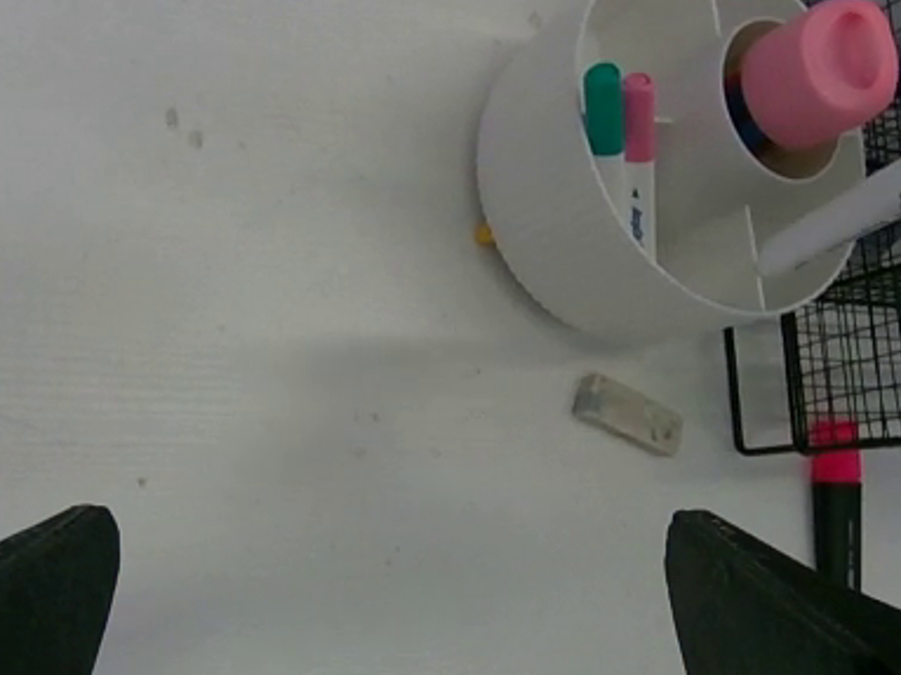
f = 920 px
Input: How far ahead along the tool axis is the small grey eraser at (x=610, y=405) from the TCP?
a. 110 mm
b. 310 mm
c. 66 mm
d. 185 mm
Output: d
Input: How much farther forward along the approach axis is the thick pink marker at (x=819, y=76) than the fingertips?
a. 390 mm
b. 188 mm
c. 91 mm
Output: b
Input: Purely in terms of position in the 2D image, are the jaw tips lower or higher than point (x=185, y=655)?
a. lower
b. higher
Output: b
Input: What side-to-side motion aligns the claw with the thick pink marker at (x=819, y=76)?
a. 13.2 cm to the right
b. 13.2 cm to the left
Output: a
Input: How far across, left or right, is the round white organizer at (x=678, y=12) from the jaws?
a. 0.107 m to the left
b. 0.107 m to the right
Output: b
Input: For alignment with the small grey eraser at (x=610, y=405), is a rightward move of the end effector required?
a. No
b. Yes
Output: b
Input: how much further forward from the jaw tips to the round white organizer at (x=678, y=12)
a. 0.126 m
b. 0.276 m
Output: b
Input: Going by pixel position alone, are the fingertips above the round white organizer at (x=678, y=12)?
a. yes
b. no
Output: b
